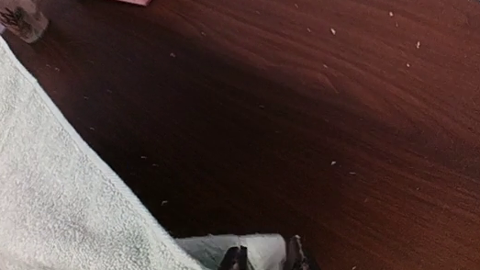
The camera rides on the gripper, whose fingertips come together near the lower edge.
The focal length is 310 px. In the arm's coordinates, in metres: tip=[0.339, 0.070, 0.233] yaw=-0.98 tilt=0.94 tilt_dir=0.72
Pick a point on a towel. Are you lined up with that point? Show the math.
Towel: at (76, 244)
Going straight down, the gripper lands at: (308, 255)
Error right in the picture ≈ -0.140 m
Error up in the picture ≈ -0.002 m
Picture right, in the arm's axes = (cos(yaw), sin(yaw)) = (cos(-0.98), sin(-0.98)) = (0.557, -0.830)
Picture up, in the arm's axes = (-sin(yaw), cos(yaw)) = (0.830, 0.557)
Move = error right · picture right + error up · picture up = -0.140 · (0.557, -0.830) + (-0.002) · (0.830, 0.557) = (-0.080, 0.115) m
Goal = tip + move = (0.339, 0.070) + (-0.080, 0.115) = (0.259, 0.185) m
Distance to move = √((-0.080)² + 0.115²) = 0.140 m
Lined up (within 0.02 m)? 0.140 ≥ 0.02, so no
